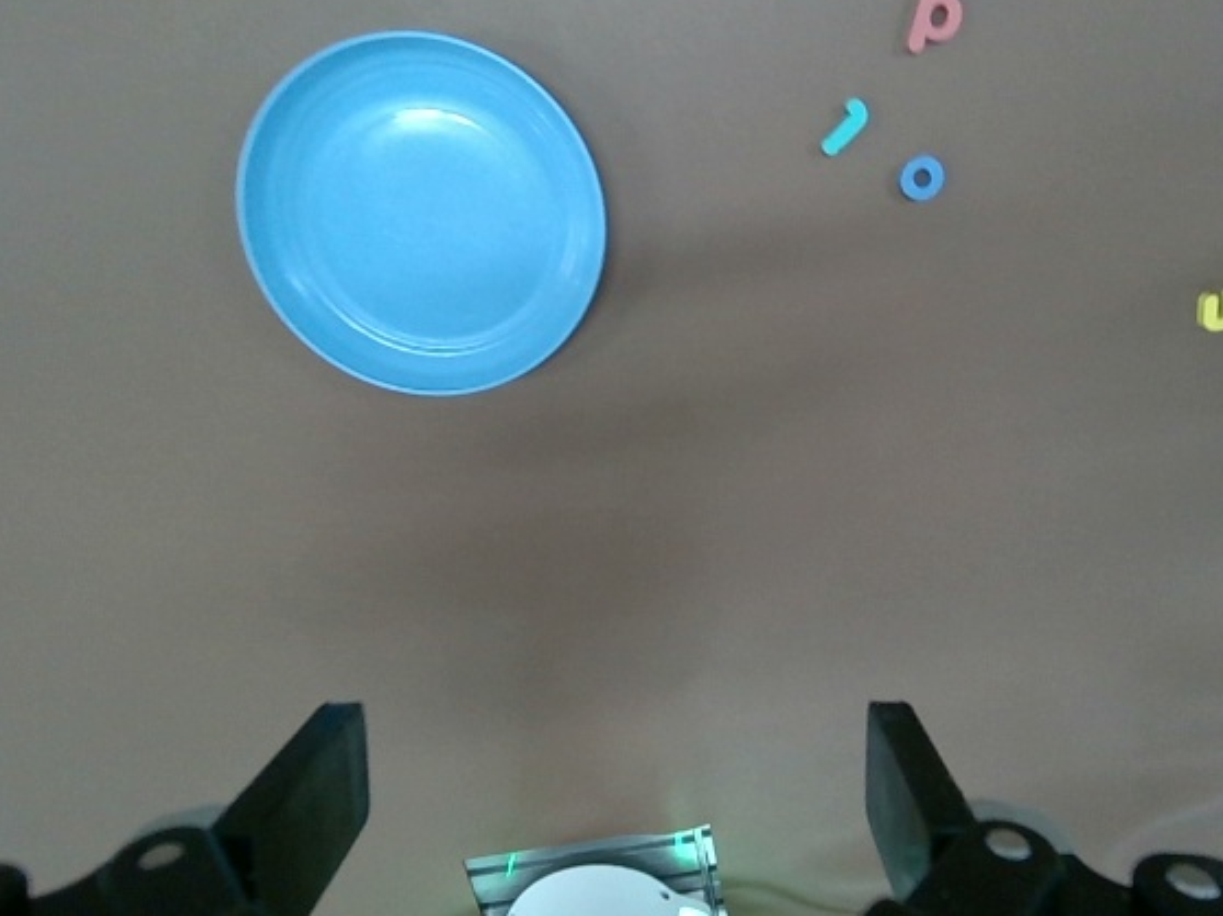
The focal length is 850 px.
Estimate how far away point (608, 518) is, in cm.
56.0
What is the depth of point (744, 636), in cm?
59.9
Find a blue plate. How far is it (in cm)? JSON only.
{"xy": [421, 211], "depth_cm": 48.0}
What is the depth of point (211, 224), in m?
0.48
